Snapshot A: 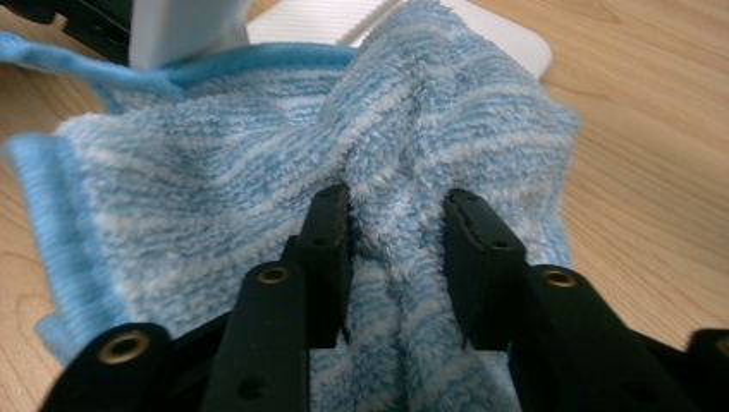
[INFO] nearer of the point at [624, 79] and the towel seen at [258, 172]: The towel seen at [258, 172]
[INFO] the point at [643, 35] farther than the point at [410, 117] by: 8.7 centimeters
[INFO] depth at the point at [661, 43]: 19.5 centimeters
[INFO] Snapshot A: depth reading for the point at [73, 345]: 9.1 centimeters
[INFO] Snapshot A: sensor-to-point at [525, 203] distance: 11.0 centimeters
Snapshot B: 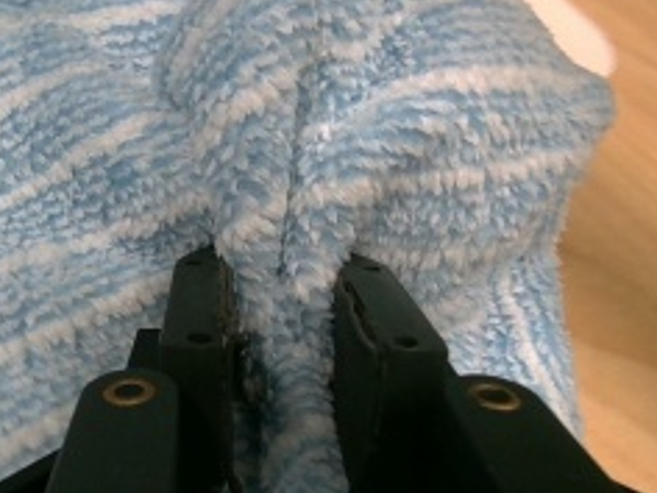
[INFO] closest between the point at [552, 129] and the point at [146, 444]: The point at [146, 444]
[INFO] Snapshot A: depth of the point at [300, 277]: 6.9 centimeters
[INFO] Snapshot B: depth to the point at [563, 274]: 16.1 centimeters
